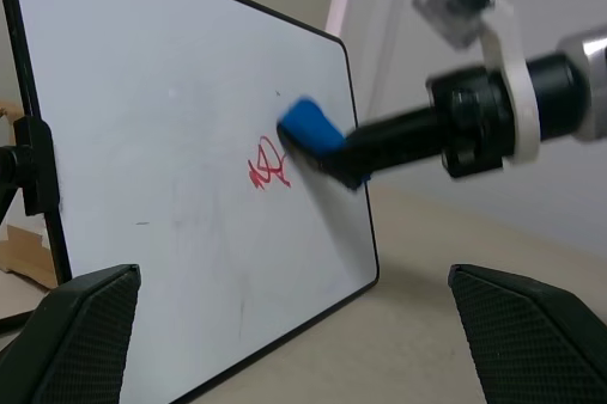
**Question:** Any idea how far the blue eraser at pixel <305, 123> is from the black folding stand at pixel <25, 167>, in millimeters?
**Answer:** 173 millimeters

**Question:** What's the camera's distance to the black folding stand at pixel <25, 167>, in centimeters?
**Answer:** 15.6 centimeters

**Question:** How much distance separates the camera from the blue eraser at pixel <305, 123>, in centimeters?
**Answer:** 28.3 centimeters

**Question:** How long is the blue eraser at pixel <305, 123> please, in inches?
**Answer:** 1.4 inches

